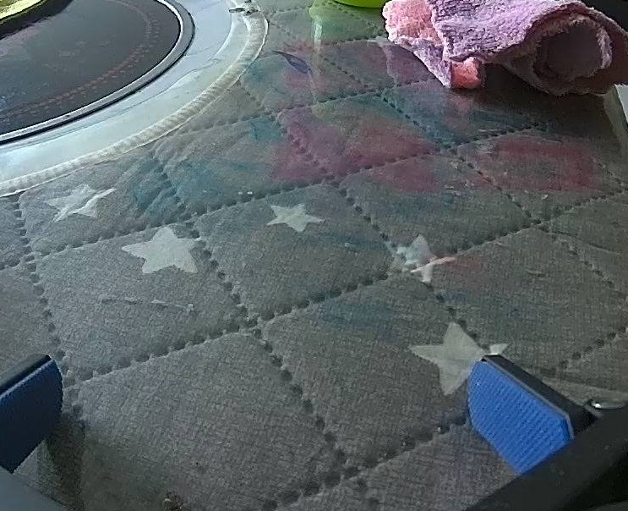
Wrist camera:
Estimate the camera's range to point column 390, row 459. [meters] A rough figure will do. Just the number.
Answer: 0.15
Estimate the camera's range to point column 541, row 322. [meters] A rough figure will do. Just the number.
Answer: 0.18
Estimate the camera's range to point column 181, row 468. [meters] A rough figure will do. Just the number.
Answer: 0.14
Estimate the camera's range to point column 281, row 221. [meters] A rough figure will do. Just the number.
Answer: 0.21
Estimate the camera's range to point column 28, row 228. [meters] A rough figure will do. Just the number.
Answer: 0.21
